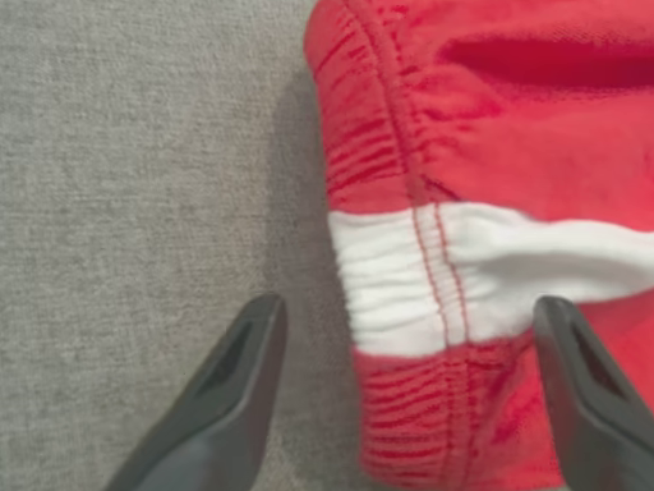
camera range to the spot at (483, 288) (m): 0.10
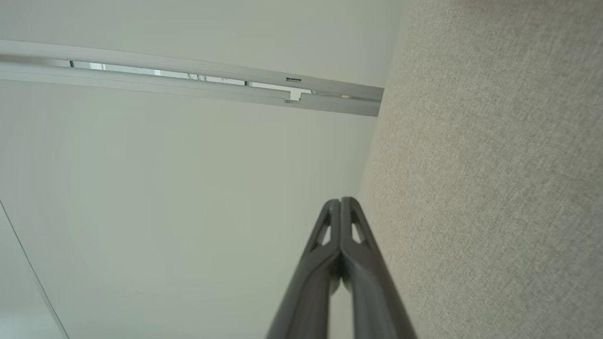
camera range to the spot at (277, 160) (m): 0.78
